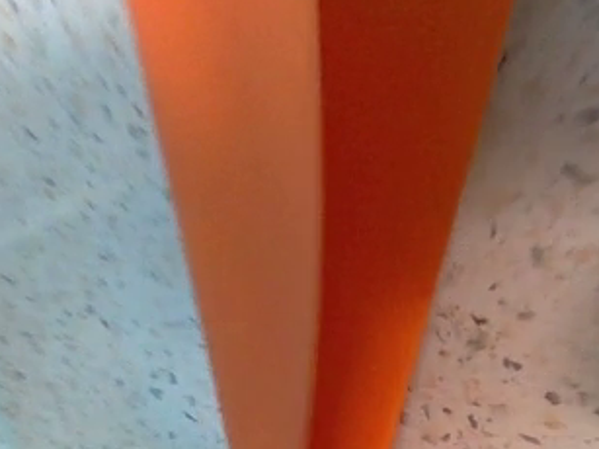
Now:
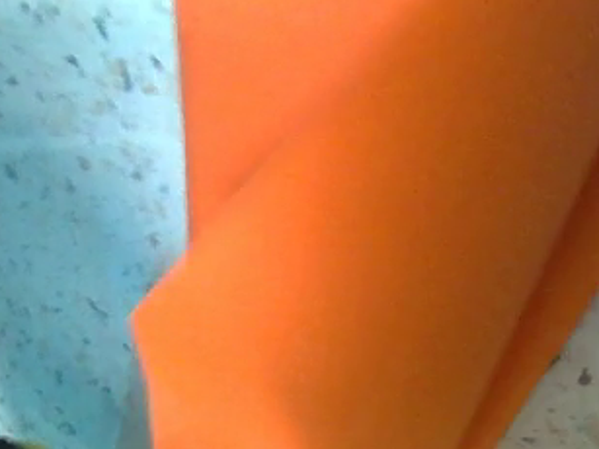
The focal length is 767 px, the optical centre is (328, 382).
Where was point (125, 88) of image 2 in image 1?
out of view
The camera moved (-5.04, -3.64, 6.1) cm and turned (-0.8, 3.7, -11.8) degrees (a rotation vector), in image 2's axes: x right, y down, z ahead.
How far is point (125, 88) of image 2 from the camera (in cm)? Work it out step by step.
Same point in image 1: out of view, so can't triangulate
Depth by eye ≈ 11.7 cm
